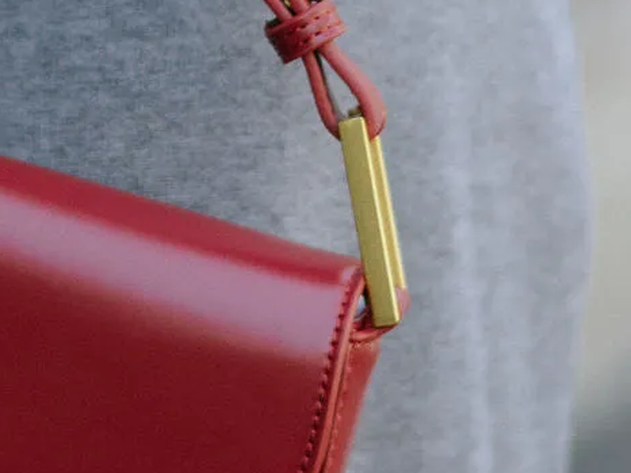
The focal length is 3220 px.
What gripper opening do I need for the gold hardware on clasp near column 373, row 220 (m)? Format: JSON

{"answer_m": 0.008}

What distance separates the gold hardware on clasp near column 373, row 220 from the camera (m)? Format: JSON

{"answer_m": 0.682}

longest dimension the gold hardware on clasp near column 373, row 220
Give it in m. Format: JSON

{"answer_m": 0.045}

